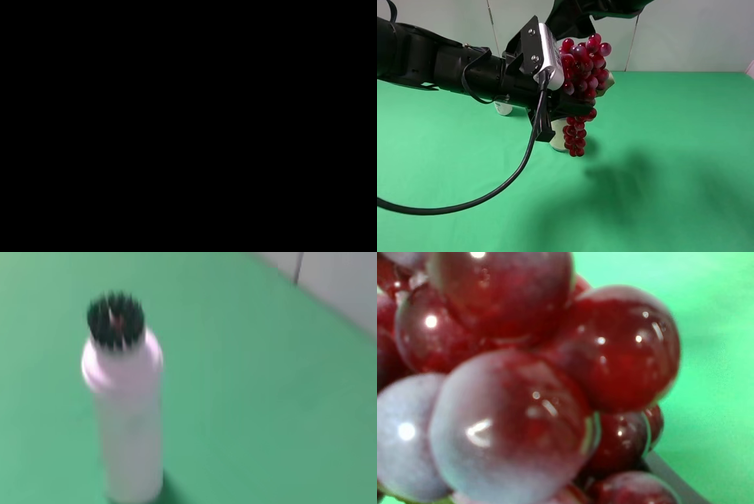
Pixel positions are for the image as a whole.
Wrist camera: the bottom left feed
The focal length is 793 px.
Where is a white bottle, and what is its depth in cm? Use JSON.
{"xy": [124, 412], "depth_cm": 39.0}
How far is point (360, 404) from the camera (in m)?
0.506
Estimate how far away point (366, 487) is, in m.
0.478
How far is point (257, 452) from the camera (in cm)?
49.2
